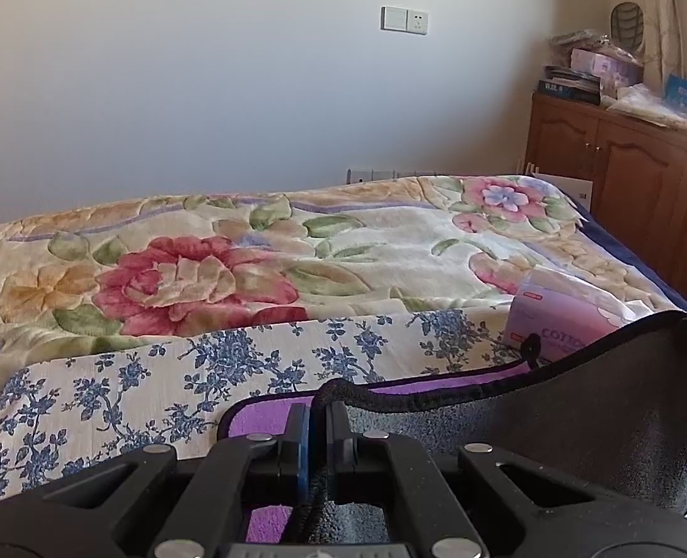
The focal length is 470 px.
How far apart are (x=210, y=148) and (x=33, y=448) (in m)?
1.370

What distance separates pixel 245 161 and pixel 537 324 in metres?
1.333

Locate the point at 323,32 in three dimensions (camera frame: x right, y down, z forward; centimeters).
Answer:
(-6.1, -84.2, 144.3)

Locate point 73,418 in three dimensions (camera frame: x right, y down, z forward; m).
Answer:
(-0.225, 0.115, 0.333)

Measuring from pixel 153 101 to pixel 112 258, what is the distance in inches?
38.42

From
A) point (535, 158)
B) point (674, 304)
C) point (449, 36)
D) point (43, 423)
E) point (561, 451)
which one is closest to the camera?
point (561, 451)

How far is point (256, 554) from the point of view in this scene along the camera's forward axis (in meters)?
0.057

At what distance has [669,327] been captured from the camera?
0.728 ft

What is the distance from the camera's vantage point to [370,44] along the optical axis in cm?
150.4

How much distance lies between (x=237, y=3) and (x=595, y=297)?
1.421 m

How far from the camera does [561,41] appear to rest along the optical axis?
157.8cm

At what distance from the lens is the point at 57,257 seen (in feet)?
2.079

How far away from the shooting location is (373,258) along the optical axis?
695mm

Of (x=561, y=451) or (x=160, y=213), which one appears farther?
(x=160, y=213)

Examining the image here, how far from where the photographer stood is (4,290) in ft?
1.756

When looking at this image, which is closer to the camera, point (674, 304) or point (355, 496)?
point (355, 496)

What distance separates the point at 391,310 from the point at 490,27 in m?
1.545

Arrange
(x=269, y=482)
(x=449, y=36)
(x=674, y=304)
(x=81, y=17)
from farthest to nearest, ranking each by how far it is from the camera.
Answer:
(x=449, y=36), (x=81, y=17), (x=674, y=304), (x=269, y=482)

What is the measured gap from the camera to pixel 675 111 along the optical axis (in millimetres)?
1188

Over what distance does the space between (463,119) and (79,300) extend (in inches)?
62.12

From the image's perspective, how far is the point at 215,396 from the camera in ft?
1.248

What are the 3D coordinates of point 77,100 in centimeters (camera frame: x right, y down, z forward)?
(-87.2, -60.9, 129.8)

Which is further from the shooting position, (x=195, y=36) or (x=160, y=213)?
(x=195, y=36)
